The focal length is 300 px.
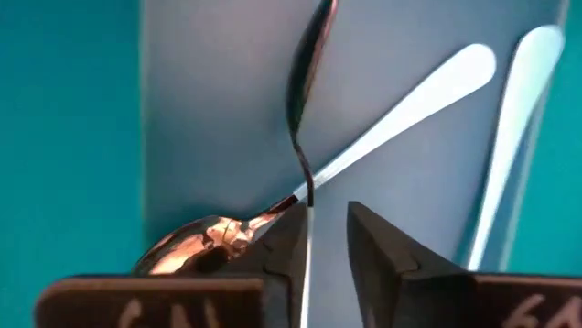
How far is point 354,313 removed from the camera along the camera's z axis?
0.458 feet

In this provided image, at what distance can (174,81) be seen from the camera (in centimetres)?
11.0

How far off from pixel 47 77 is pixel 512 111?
0.612ft

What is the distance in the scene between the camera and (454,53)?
0.403 feet

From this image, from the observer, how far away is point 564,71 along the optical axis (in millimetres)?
131

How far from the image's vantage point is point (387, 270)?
0.07 m

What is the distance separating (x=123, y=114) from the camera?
0.360 ft

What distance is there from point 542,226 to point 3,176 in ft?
0.77

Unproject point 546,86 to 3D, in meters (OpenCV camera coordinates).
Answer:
(0.115, -0.035, 0.131)

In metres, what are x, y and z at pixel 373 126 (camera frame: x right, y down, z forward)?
(0.034, -0.015, 0.123)

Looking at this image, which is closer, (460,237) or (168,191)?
(168,191)

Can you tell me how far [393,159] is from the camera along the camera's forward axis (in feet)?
0.42

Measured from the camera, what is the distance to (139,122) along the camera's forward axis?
0.11m

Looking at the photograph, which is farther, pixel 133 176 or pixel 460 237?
pixel 460 237

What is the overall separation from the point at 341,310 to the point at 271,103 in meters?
0.10

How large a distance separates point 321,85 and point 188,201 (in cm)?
7.0

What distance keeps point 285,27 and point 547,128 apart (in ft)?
0.42

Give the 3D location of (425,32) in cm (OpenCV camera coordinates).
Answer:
(5.5, -5.3, 12.0)

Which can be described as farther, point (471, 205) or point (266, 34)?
point (471, 205)

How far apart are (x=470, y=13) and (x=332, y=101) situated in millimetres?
68

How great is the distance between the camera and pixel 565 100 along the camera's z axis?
0.13 metres
